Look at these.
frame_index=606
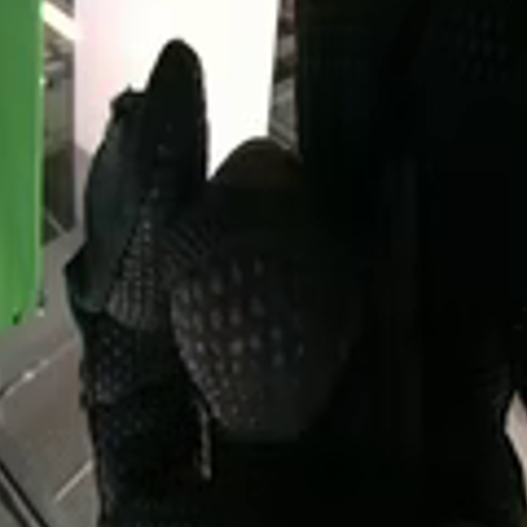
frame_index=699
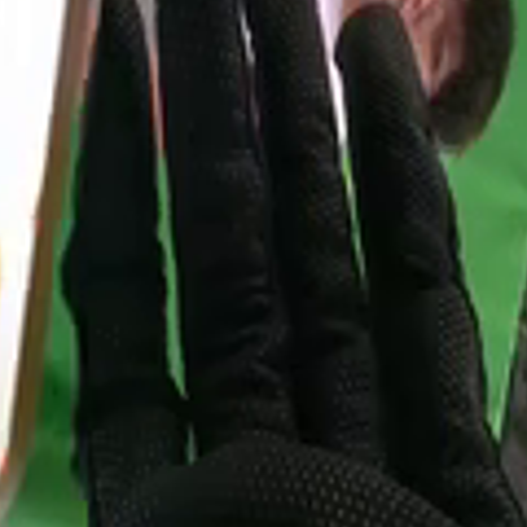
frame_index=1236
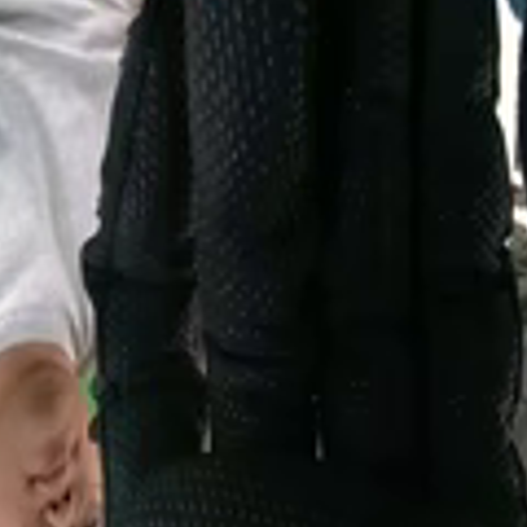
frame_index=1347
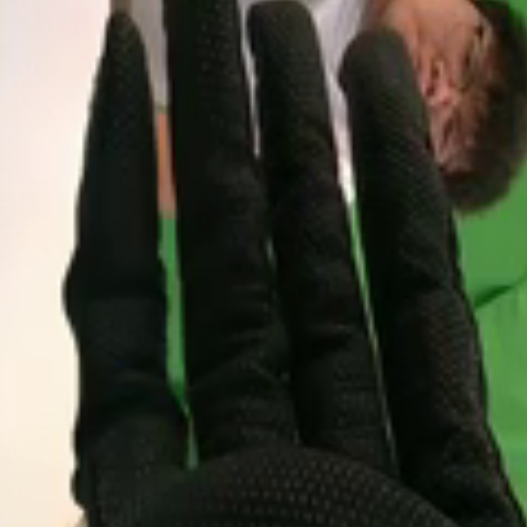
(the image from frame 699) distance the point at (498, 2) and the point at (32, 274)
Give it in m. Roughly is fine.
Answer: 0.7 m
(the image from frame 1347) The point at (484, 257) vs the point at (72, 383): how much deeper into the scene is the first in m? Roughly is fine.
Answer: 1.1 m
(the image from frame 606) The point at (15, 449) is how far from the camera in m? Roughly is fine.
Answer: 2.5 m
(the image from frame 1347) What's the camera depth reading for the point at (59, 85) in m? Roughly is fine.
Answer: 0.4 m
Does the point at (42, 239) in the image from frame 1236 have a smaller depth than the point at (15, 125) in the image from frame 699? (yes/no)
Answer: no
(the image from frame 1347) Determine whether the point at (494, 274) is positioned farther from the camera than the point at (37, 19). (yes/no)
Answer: yes
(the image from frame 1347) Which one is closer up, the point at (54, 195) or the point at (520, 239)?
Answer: the point at (54, 195)
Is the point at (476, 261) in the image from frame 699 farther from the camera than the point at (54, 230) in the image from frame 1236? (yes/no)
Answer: yes
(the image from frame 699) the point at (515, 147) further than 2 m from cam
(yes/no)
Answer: no
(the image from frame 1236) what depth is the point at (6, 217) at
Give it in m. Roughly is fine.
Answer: 0.6 m
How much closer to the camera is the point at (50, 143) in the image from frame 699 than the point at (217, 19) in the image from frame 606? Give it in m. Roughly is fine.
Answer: 2.2 m
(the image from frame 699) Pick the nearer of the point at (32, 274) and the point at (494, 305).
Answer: the point at (32, 274)
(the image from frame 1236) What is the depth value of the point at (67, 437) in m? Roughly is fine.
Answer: 0.6 m
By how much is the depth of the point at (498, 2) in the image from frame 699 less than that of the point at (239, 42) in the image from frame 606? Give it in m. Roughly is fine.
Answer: 1.8 m
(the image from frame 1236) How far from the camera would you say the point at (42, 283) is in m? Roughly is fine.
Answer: 0.6 m
